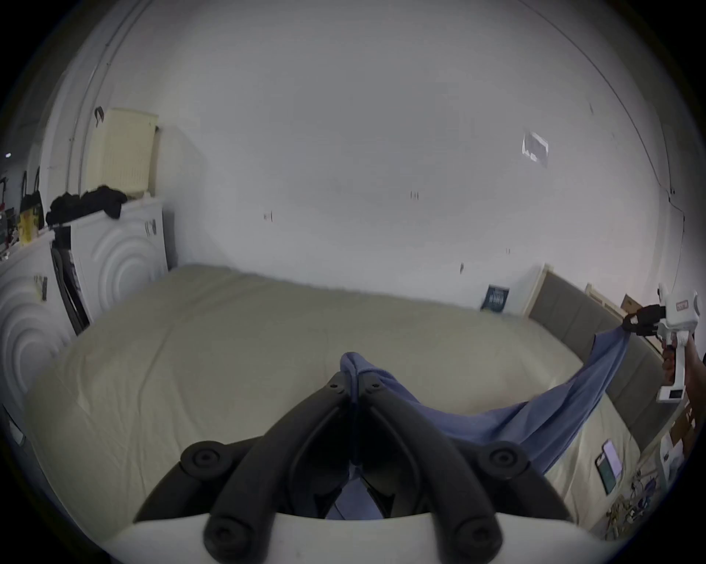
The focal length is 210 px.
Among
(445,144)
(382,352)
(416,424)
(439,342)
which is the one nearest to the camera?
(416,424)

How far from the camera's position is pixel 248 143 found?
0.744 meters

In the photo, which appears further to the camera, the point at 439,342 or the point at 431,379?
the point at 439,342

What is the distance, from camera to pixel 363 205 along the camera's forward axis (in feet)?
2.866

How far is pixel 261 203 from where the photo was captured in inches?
34.09

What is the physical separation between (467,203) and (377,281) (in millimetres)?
587

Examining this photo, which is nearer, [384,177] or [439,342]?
[439,342]

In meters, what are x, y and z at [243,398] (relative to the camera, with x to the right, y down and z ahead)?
(-0.232, 0.247, 0.359)

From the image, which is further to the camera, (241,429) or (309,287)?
(309,287)

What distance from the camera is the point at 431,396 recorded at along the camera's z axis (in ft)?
1.492

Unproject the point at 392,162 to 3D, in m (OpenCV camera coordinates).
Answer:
(0.170, -0.521, 0.794)

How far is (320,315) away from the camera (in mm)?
703

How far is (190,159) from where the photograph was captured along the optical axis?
0.746 metres

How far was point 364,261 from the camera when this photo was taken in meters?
0.977

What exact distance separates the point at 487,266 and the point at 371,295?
667mm

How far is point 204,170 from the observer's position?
78.1 cm

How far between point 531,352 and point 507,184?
81.2 cm

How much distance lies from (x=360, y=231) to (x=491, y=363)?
29.65 inches

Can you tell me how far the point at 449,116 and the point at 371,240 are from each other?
2.343 ft

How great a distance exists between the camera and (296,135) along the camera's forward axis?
742 mm

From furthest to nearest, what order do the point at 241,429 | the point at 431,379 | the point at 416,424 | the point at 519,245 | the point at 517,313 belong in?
the point at 517,313, the point at 519,245, the point at 431,379, the point at 241,429, the point at 416,424

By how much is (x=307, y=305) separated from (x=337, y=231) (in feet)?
1.224

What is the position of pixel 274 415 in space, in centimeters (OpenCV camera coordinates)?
(-15.9, 26.7, 34.6)
